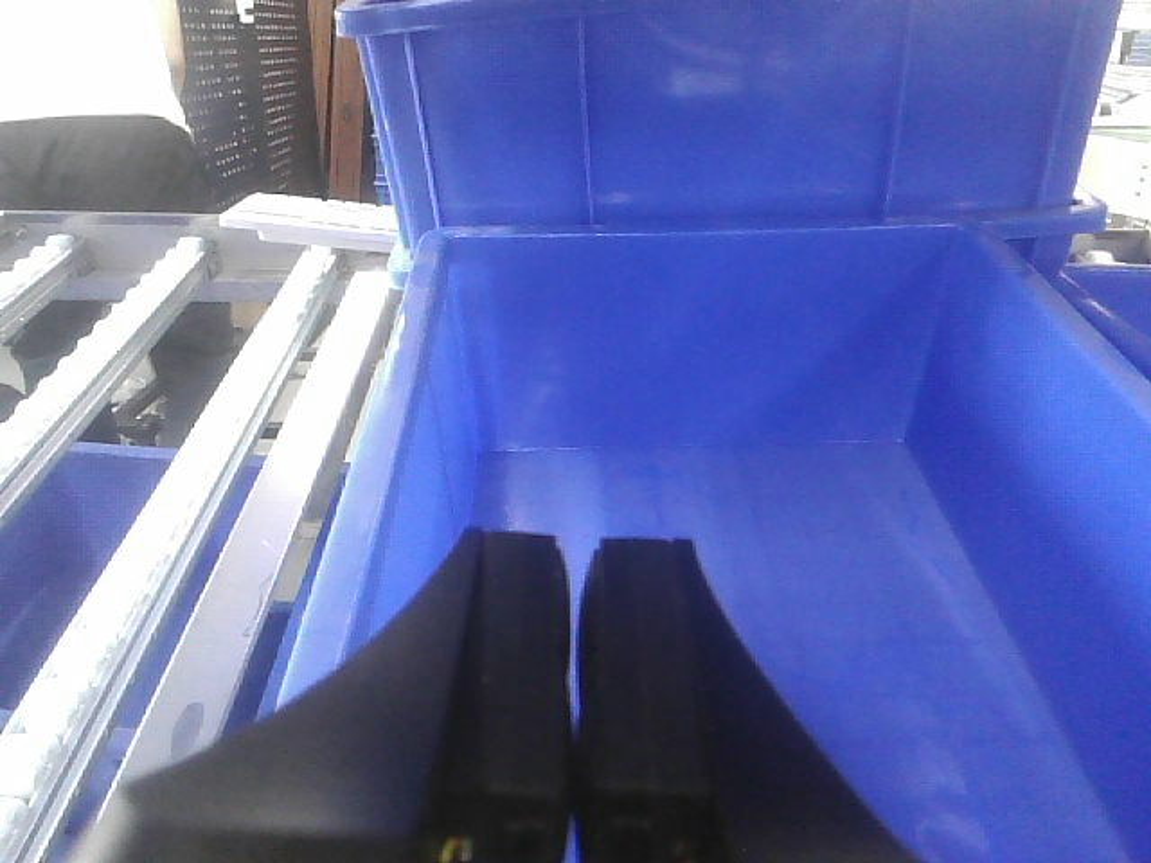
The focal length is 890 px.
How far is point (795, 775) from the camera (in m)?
0.076
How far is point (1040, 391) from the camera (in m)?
0.465
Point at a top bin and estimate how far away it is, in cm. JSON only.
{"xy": [529, 112], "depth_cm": 53.5}
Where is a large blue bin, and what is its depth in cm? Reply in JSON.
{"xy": [892, 441], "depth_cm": 62.8}
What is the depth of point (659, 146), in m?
0.548
